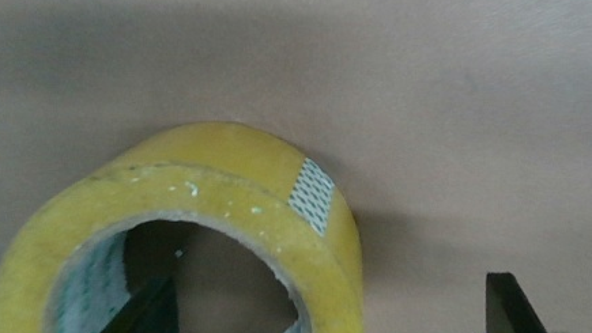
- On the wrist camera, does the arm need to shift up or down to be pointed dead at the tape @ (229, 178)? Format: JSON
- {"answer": "up"}
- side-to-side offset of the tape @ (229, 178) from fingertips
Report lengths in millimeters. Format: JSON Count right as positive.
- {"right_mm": -26}
